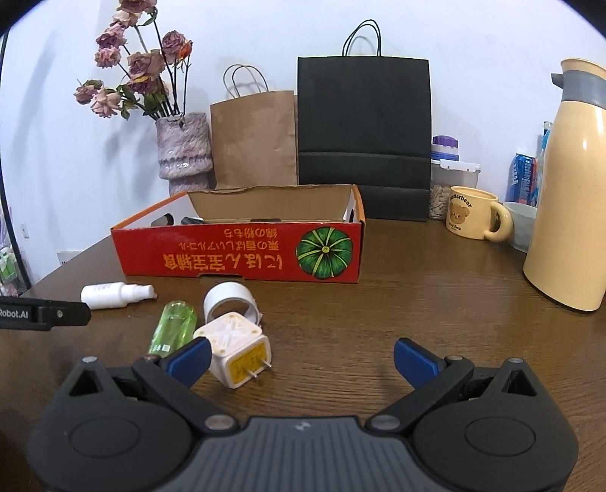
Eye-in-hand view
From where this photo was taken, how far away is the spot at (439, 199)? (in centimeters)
50.1
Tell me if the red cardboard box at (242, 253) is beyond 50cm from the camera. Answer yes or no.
No.
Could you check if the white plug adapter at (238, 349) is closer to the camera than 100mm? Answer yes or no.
No.
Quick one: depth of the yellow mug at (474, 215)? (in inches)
16.2
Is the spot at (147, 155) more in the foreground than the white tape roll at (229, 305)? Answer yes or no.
No.
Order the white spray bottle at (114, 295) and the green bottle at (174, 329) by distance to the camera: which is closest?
green bottle
